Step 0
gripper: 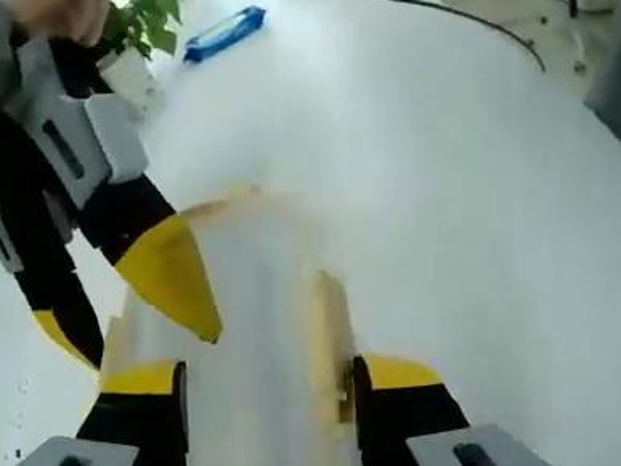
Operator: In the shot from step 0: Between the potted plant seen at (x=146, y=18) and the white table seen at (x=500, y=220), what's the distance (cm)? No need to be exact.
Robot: 62 centimetres
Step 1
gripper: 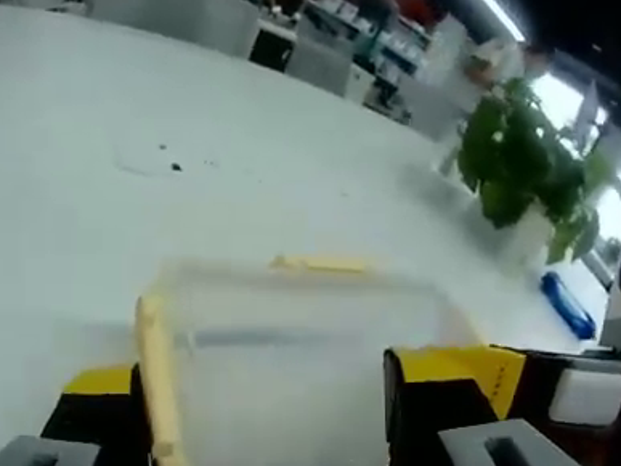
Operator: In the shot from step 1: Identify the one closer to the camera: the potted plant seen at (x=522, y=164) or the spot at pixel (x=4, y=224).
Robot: The spot at pixel (x=4, y=224)
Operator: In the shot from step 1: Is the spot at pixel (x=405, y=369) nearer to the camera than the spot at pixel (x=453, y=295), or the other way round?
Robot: The spot at pixel (x=405, y=369)
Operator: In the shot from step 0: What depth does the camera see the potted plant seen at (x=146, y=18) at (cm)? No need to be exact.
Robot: 47 centimetres
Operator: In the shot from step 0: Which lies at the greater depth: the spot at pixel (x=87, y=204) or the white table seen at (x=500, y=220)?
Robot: The white table seen at (x=500, y=220)
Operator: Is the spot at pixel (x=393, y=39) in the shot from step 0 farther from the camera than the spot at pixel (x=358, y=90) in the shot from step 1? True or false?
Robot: False
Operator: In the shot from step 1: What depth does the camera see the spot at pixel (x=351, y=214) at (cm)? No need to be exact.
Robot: 38 centimetres
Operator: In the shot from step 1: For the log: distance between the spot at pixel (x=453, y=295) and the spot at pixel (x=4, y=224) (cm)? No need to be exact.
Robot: 42 centimetres
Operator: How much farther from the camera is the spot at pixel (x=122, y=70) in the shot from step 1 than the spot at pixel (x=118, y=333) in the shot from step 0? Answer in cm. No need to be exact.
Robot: 25 centimetres
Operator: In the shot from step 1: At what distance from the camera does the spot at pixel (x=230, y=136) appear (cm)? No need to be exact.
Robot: 39 centimetres
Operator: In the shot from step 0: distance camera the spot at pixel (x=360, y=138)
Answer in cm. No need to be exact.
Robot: 28 centimetres
